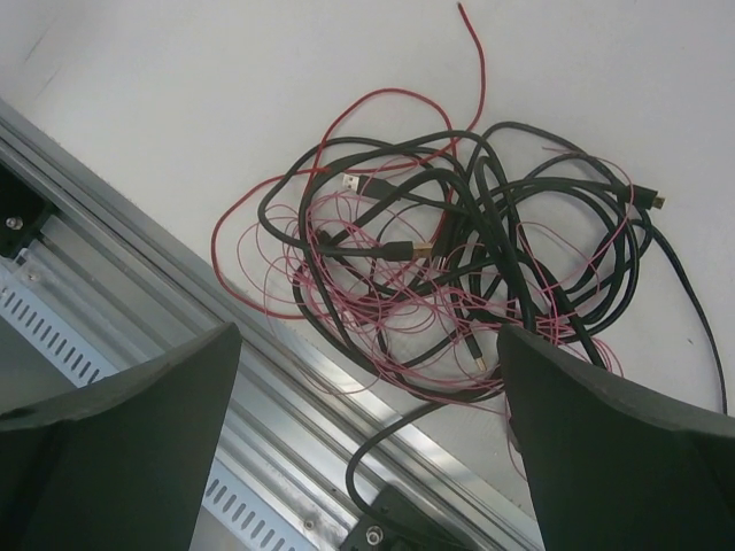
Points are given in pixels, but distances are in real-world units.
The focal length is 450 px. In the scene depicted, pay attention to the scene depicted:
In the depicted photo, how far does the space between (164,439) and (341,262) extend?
290mm

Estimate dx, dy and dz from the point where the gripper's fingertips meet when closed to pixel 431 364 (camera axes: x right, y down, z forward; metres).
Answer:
(0.052, 0.050, 0.216)

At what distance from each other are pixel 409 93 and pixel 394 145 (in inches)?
1.93

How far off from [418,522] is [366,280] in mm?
198

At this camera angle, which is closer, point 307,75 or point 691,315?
point 691,315

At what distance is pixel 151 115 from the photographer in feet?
1.421

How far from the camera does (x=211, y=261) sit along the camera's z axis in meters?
0.408

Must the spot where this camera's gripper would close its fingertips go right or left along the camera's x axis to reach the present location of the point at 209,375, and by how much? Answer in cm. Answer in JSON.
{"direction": "left", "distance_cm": 4.2}

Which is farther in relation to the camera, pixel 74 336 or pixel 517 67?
pixel 74 336

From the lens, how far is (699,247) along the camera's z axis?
345 mm

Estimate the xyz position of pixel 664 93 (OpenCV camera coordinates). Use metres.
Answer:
(0.240, -0.153, 0.360)

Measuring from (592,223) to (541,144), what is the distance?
0.078 metres

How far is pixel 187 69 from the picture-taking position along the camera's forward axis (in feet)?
1.416

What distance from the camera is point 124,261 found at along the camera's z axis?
42.2cm

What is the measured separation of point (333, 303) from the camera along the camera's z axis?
36.4cm

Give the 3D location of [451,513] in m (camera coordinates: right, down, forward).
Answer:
(0.067, 0.186, 0.357)

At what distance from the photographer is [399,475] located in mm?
366

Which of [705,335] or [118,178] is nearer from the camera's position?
[705,335]

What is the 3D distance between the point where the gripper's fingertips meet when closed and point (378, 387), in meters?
0.235

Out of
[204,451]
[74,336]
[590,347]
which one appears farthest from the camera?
[74,336]

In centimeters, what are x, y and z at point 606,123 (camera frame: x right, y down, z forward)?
(19.6, -13.0, 36.5)

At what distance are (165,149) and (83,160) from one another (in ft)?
0.298

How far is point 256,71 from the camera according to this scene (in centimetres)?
41.9

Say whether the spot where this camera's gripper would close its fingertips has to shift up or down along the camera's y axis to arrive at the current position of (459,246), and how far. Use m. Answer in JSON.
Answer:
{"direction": "up", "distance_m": 0.046}

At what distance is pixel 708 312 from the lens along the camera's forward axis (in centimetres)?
33.9

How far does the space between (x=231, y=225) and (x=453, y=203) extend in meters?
0.199

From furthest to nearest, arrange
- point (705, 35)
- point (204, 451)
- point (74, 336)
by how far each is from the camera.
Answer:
point (74, 336) > point (705, 35) > point (204, 451)
